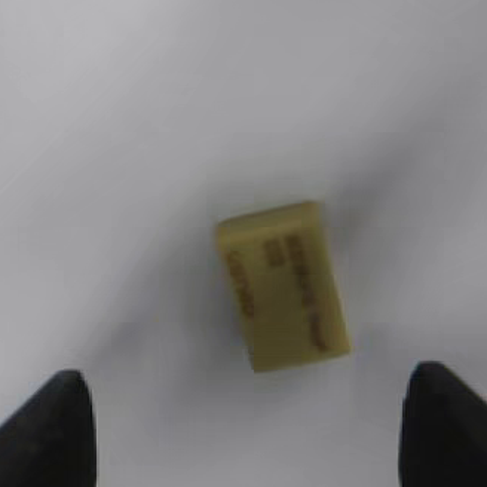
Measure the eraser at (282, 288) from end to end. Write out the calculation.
Actual size: about 3.2 cm
Opposite edges: (266, 211), (298, 364)
Size in the image = sqrt((298 - 266)^2 + (364 - 211)^2) = 156 px
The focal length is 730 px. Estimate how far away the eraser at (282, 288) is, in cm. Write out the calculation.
Depth = focal length * actual size / size in the image = 730 * 3.2 / 156 = 15.0 cm
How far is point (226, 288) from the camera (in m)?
0.151
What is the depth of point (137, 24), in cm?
13.1
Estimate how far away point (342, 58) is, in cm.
13.3
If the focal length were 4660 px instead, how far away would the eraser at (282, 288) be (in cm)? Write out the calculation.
Depth = focal length * actual size / size in the image = 4660 * 3.2 / 156 = 95.6 cm
